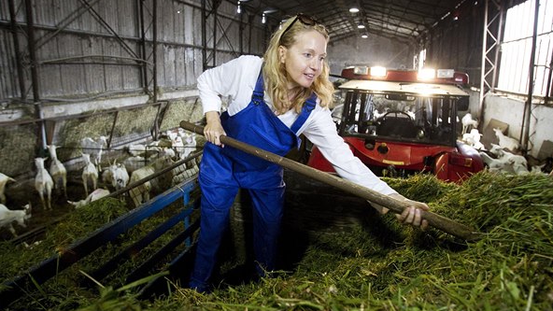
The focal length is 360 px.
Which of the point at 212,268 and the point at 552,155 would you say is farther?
the point at 552,155

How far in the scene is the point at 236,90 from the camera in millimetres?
2820

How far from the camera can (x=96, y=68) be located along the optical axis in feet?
37.7

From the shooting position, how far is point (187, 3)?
51.1 feet

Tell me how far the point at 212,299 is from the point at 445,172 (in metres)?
3.54

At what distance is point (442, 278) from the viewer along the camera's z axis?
1.71 m

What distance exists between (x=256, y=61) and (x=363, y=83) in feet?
10.5

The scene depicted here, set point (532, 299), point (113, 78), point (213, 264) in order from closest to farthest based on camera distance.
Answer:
point (532, 299), point (213, 264), point (113, 78)

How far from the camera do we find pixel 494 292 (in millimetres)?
1386

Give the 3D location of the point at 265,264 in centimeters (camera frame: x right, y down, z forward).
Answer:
(-10, 105, 341)

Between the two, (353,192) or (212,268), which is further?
(212,268)

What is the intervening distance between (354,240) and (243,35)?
20.5 m

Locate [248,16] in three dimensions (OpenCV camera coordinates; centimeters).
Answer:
(-174, -852, 2194)

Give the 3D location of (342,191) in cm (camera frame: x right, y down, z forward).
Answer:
(62, 34, 335)

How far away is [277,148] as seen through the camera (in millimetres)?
2881

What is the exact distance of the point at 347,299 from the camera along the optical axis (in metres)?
1.51

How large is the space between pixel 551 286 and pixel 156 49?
1443 cm

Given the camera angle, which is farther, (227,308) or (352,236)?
(352,236)

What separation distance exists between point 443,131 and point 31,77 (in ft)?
31.8

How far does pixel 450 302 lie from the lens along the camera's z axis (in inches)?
55.7

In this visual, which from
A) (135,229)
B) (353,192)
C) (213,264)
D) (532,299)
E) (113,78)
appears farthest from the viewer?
(113,78)

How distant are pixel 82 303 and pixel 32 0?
9.94 meters

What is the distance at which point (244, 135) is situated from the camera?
112 inches
